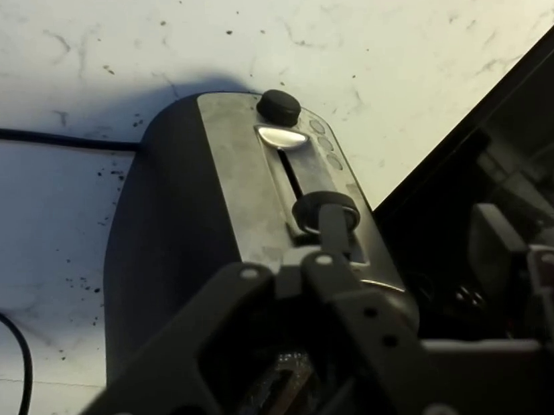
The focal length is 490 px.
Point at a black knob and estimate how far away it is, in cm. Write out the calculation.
Pixel: (277, 107)
Opposite edges: (261, 98), (297, 119)
Span in pixels = sqrt((297 - 261)**2 + (119 - 98)**2) = 42 px
Real span ~ 2.7 cm
Distance = focal length * real span / span in pixels = 490 * 2.7 / 42 = 31.5 cm
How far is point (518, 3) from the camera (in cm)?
38.1
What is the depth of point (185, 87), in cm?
34.1
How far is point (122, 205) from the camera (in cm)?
36.4
